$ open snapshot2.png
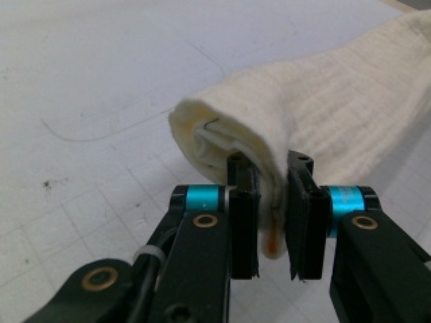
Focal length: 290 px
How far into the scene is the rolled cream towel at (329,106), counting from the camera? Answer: ~15.2 cm
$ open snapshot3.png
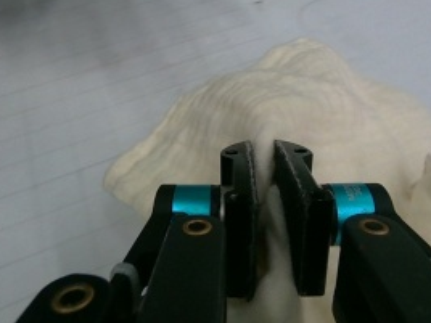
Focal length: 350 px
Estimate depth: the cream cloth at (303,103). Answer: ~15.3 cm
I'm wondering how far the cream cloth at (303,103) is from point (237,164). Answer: ~7.5 cm
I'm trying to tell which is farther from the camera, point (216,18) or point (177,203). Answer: Point (216,18)
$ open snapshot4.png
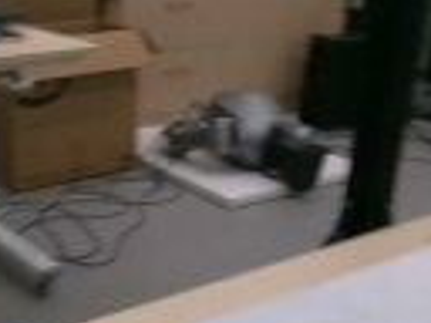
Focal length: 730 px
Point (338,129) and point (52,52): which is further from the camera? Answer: Point (338,129)
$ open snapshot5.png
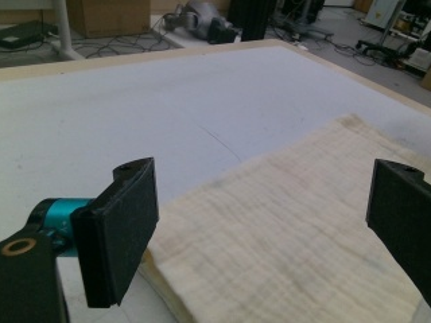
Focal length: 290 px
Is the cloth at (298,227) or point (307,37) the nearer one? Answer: The cloth at (298,227)
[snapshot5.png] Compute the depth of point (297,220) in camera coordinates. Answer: ~21.3 cm
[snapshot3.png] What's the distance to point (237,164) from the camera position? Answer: ~9.2 cm
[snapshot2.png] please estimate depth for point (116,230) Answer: ~15.7 cm
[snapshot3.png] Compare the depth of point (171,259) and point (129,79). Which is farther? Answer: Point (129,79)
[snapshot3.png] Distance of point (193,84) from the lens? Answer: ~22.9 cm
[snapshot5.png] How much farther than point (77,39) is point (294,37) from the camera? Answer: ~102.0 cm
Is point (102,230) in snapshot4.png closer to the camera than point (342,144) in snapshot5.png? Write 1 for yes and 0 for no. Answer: 0
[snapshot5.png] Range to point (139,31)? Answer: ~233.0 cm
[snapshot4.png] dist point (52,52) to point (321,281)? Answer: ~112.8 cm
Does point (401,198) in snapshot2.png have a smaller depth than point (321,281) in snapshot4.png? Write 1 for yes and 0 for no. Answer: 1
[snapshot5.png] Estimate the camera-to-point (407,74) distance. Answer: ~277.5 cm
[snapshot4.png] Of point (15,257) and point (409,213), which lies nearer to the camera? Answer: Point (15,257)
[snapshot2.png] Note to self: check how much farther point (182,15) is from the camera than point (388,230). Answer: ~25.8 cm
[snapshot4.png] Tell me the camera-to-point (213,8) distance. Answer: ~322.0 cm
